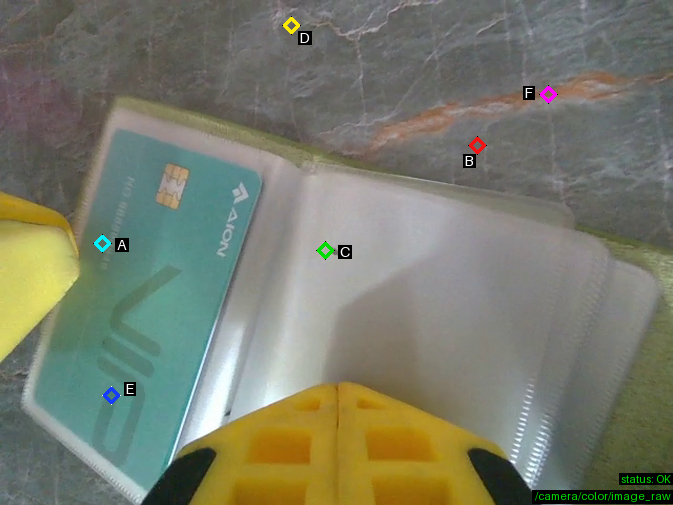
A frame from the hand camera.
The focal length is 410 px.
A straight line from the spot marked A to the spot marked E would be 4.3 cm long.
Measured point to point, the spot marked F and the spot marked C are 5.9 cm apart.
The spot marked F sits 8.8 cm from the camera.
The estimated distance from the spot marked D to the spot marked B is 6.4 cm.
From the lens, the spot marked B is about 9.3 cm away.
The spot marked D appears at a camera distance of 11.5 cm.
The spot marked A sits 11.8 cm from the camera.
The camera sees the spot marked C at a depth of 9.5 cm.
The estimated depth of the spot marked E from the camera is 11.4 cm.
